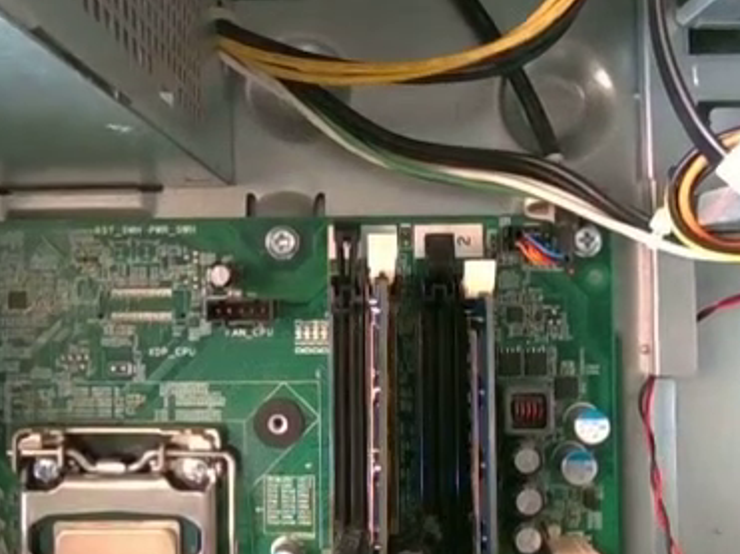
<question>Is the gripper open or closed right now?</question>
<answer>The gripper can't be seen in this photo, so I can't tell.</answer>
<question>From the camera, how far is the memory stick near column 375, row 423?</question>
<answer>0.169 meters</answer>
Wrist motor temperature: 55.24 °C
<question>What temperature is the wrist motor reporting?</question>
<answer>55.24 °C</answer>
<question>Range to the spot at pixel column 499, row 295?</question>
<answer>0.187 meters</answer>
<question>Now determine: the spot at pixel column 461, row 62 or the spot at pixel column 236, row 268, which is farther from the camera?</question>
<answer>the spot at pixel column 236, row 268</answer>
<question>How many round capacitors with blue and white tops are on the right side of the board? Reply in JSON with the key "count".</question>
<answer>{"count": 2}</answer>
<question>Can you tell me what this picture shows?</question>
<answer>It shows the inside of a desktop computer case, with a green circuit board, memory modules, a processor socket and bundles of coloured cables.</answer>
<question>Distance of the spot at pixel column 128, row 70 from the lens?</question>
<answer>0.108 meters</answer>
